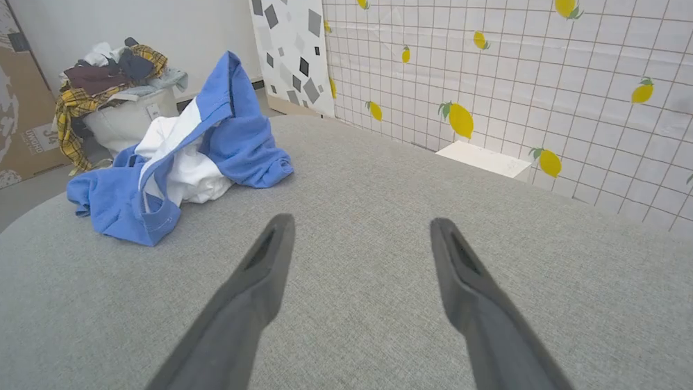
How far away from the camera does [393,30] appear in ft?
3.332

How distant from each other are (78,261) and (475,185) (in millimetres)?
429

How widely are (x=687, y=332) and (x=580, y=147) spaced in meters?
0.664

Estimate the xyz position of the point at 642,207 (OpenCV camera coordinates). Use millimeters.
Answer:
(644, 27, 723)

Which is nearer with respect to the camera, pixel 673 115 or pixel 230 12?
pixel 673 115

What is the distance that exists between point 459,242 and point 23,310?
0.398 meters

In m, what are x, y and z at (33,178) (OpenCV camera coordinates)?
(-1.290, -0.069, 1.380)

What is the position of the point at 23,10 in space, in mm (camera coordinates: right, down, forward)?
(-1312, -747, 1325)

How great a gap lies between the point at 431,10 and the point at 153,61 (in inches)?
42.02

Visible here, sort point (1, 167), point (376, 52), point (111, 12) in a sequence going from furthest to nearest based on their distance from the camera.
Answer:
1. point (111, 12)
2. point (1, 167)
3. point (376, 52)

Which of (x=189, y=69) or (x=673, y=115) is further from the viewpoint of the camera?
(x=189, y=69)

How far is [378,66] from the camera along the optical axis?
3.662 feet

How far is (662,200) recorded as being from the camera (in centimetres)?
69.1

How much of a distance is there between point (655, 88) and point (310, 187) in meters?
0.696

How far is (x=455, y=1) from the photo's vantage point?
2.768 feet

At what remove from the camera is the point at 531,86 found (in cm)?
79.3

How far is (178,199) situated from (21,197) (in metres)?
1.373

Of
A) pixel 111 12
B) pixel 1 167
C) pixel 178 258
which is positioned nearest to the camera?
pixel 178 258

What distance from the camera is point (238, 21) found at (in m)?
1.898

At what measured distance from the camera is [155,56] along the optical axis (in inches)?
52.14

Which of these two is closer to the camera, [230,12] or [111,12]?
[111,12]

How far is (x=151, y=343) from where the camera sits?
0.252 metres

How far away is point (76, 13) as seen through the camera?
144.1cm
